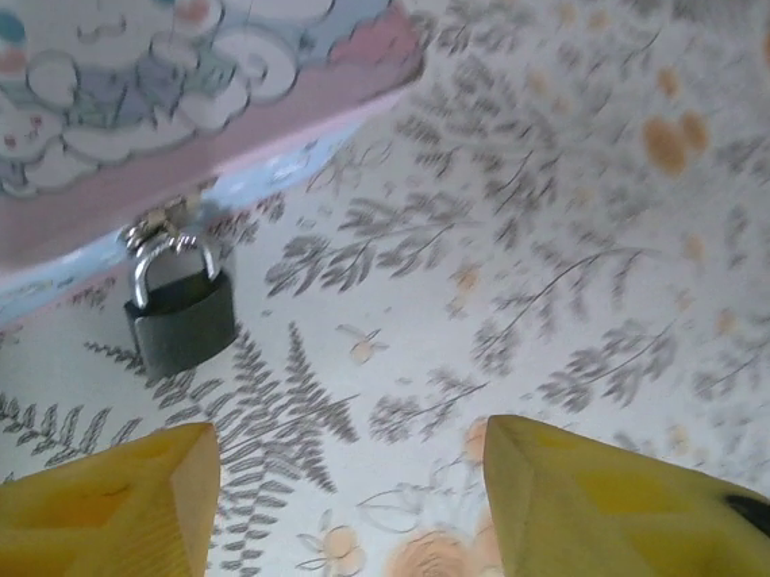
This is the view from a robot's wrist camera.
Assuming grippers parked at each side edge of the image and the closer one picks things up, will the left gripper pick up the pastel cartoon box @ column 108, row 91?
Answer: Yes
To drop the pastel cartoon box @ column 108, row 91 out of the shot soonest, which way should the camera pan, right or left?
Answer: Right
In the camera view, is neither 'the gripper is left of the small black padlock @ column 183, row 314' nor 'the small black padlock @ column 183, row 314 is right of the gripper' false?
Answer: No
